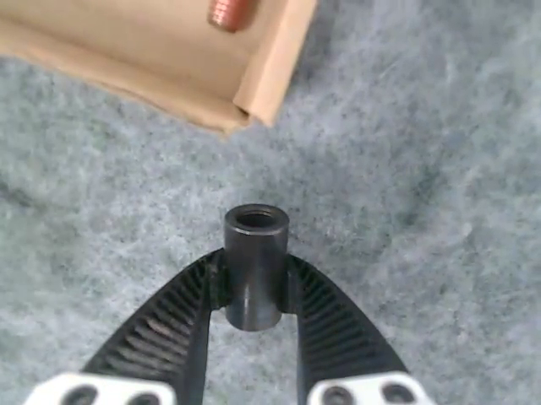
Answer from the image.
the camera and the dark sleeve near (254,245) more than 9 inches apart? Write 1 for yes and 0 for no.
0
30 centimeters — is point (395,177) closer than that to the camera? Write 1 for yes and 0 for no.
1
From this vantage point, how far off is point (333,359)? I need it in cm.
~8.4 centimeters
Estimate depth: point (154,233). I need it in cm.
~12.4 centimeters
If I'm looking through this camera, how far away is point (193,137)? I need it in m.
~0.119 meters
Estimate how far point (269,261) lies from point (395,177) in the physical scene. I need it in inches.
~2.0 inches
